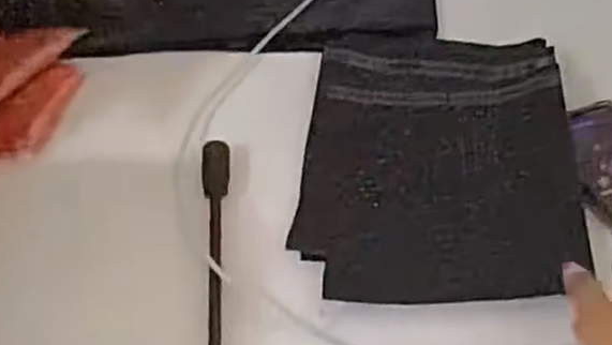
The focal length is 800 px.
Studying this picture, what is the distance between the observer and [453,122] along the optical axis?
2.195 ft

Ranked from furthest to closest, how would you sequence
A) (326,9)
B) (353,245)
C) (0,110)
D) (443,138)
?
(326,9) → (0,110) → (443,138) → (353,245)

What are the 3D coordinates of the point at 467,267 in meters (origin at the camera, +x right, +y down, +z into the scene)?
(0.116, 0.068, 0.584)

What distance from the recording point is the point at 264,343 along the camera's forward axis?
1.830ft

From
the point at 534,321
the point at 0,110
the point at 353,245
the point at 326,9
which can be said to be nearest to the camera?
the point at 534,321

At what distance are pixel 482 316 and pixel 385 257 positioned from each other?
8.2cm

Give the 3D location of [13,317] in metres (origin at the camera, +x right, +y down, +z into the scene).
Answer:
(-0.240, 0.119, 0.645)

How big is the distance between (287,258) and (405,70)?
22.1 cm

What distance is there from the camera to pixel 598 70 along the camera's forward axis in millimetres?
742

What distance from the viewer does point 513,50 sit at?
2.412 ft

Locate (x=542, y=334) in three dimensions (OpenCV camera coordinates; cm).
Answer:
(15.4, 10.6, 52.9)

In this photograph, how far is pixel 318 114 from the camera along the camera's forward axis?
2.281 feet

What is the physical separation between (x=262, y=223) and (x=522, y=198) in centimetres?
20.1

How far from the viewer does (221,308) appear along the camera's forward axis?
575 mm

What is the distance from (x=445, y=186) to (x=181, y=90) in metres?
0.265

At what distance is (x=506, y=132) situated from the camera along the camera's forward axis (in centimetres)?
66.0

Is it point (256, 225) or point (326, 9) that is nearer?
point (256, 225)

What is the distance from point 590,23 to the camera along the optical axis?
2.583 ft

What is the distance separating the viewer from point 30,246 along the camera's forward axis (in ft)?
2.178

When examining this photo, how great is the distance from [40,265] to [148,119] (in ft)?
0.535

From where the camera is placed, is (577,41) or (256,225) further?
(577,41)

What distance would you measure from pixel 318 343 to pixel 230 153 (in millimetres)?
206

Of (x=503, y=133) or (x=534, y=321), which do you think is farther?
(x=503, y=133)
